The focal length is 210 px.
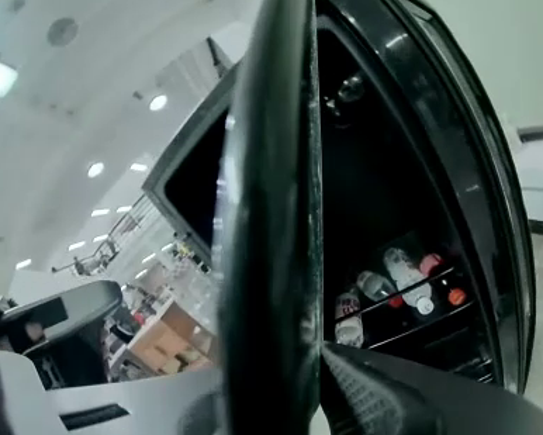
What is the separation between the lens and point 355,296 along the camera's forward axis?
508 millimetres

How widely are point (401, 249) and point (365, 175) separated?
0.762ft

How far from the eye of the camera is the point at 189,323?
2.19 m

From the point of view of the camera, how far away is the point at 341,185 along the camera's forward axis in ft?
1.82

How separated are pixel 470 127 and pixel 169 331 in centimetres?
245.4

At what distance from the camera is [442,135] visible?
17.4 centimetres

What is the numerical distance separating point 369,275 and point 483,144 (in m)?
0.44

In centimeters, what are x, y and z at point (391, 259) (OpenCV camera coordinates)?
(31.6, 11.0, 49.5)

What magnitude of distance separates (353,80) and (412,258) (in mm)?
440

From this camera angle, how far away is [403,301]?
0.40 metres

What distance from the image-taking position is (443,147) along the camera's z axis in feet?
0.59

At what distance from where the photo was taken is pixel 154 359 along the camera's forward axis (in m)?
1.95

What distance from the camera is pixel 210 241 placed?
36.3cm

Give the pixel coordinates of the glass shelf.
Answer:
(414, 324)

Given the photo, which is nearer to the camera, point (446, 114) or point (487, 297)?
point (446, 114)

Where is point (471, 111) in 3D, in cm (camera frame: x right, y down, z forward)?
(18.8, -11.1, 14.1)

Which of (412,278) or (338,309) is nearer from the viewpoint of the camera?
(412,278)

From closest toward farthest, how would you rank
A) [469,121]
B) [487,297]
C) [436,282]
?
[469,121]
[487,297]
[436,282]
